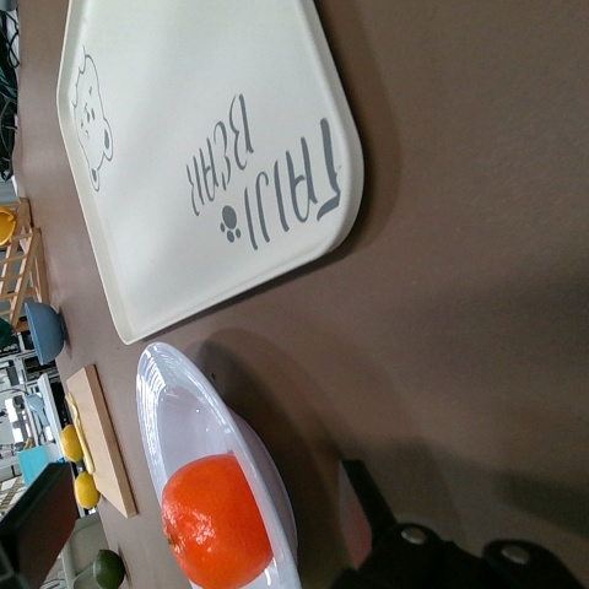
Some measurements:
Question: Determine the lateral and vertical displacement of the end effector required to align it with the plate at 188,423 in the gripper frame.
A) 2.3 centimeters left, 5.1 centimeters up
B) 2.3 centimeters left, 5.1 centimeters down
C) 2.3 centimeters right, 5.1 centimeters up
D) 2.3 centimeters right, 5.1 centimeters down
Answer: B

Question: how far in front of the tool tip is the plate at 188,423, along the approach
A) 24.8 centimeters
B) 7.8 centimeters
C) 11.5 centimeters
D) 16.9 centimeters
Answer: D

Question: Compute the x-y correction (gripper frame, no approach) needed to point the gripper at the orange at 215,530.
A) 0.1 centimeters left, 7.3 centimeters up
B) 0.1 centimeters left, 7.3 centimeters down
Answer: B

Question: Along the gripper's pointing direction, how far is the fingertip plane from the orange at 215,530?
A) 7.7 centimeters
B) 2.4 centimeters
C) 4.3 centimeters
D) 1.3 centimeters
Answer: A

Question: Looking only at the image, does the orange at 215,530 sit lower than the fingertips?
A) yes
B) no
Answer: A

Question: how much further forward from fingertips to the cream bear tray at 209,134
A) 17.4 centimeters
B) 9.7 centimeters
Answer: B

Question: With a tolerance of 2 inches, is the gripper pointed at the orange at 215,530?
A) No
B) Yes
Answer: A

